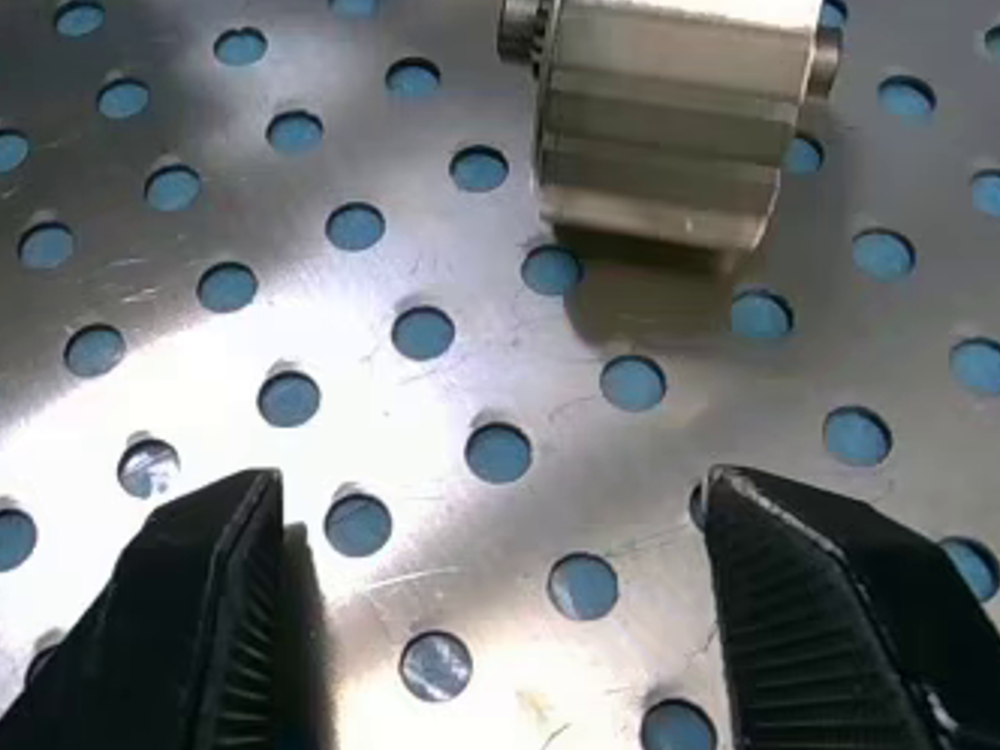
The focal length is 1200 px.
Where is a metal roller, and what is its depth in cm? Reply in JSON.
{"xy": [676, 46], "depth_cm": 10.6}
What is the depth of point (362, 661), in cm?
10.6
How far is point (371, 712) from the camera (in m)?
0.104
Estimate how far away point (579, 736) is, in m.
0.102
